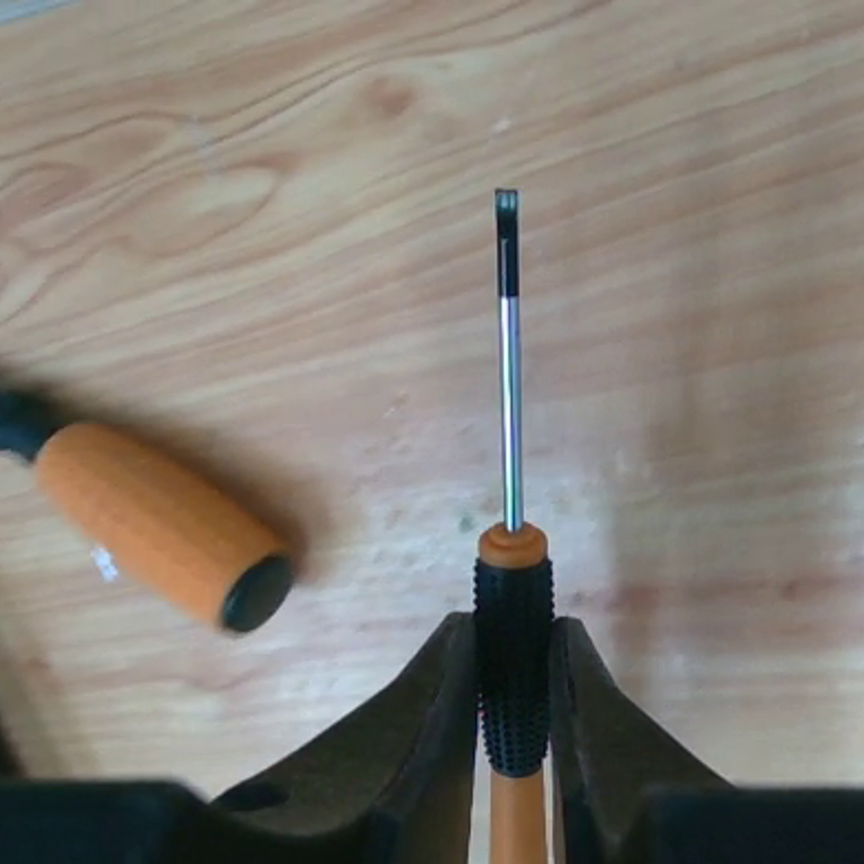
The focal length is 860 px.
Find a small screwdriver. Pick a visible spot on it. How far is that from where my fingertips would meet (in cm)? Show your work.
Where the fingertips would meet: pixel (515, 637), depth: about 14.9 cm
Small screwdriver: pixel (511, 564), depth: about 13.3 cm
Ahead = object depth - fingertip depth = 13.3 - 14.9 = -1.6 cm
Right of the fingertips: about 0.0 cm
Down from the fingertips: about -1.3 cm
Straight-line distance = sqrt(ahead^2 + right^2 + down^2) = sqrt((-1.6)^2 + 0.0^2 + (-1.3)^2) = 2.1 cm
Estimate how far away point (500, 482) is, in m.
0.186
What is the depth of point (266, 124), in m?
0.181
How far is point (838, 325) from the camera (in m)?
0.158
